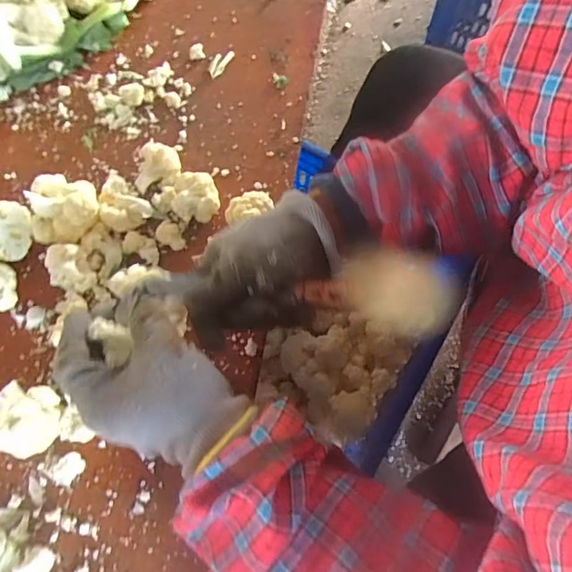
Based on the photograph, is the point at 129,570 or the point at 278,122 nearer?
the point at 129,570

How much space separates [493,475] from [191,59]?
21.10 inches

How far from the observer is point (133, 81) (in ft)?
1.757

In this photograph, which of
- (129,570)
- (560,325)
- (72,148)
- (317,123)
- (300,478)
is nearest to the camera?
(300,478)

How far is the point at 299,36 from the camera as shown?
1.874 feet

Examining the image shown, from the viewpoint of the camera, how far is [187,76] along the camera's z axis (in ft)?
1.772

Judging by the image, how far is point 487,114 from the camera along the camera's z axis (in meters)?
0.311

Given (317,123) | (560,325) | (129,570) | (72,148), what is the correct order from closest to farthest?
(560,325), (129,570), (72,148), (317,123)

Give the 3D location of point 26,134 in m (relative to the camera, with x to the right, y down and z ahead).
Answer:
(-0.289, -0.169, 0.514)

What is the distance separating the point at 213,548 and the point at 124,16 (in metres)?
0.598

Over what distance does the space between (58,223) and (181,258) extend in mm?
114

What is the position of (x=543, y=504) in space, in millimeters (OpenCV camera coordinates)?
(99, 85, 178)

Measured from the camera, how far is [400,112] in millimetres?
559

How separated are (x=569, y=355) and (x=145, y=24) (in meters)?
0.588

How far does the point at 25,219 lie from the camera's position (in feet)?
1.457

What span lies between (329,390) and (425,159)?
0.306 m

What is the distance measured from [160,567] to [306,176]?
0.488 metres

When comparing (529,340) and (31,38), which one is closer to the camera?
(529,340)

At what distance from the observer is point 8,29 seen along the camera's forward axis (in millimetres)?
496

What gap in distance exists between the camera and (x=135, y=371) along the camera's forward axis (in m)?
0.271

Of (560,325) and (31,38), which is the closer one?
(560,325)

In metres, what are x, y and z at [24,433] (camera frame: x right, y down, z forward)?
(-0.202, 0.114, 0.356)

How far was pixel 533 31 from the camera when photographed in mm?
217
